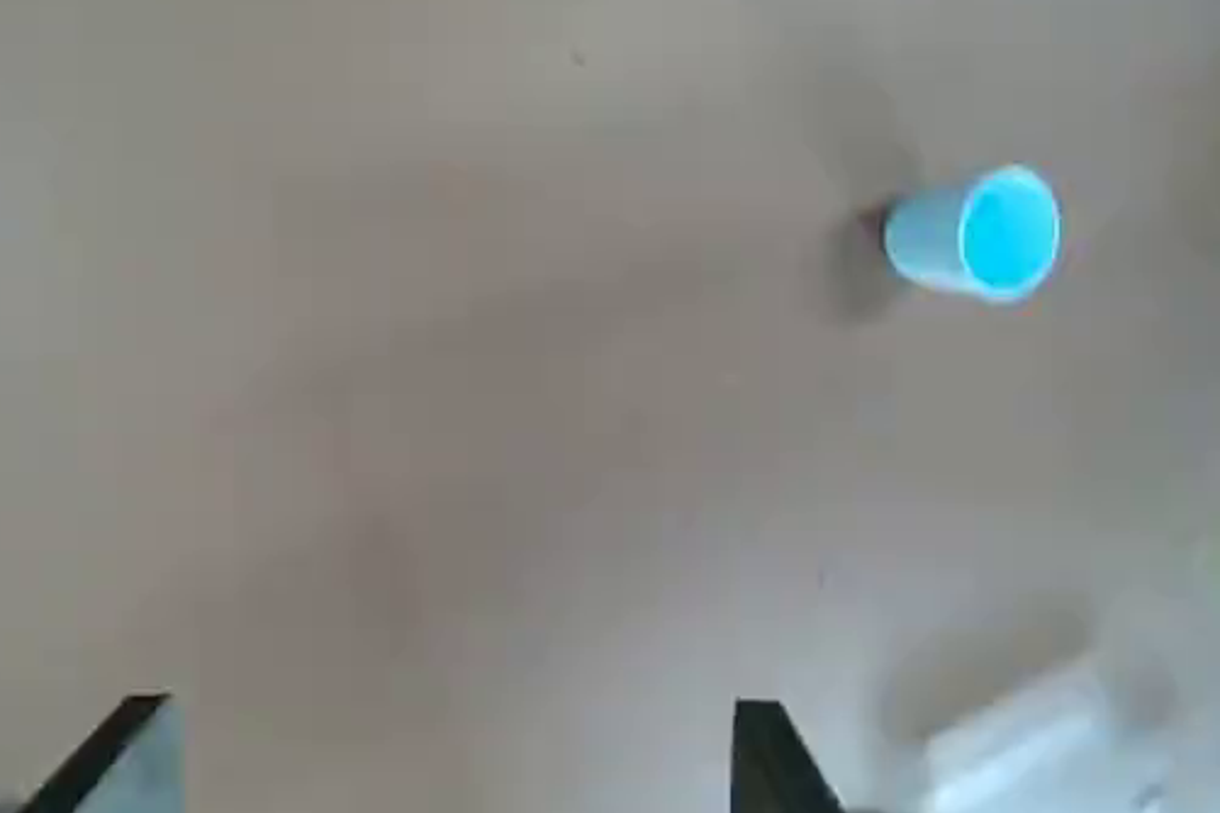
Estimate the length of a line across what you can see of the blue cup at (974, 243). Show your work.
True size ≈ 7.3 cm
Edge pixels: (960, 185), (989, 301)
Size in the image = √((989 - 960)² + (301 - 185)²) = 120 px
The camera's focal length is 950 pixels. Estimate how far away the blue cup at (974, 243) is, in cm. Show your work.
Depth = focal length × true size / size in the image = 950 × 7.3 / 120 = 57.8 cm
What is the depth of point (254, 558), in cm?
54.4
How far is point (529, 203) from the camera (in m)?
0.559
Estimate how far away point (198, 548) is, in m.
0.532
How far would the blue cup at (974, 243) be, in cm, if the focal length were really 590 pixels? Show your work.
Depth = focal length × true size / size in the image = 590 × 7.3 / 120 = 35.9 cm
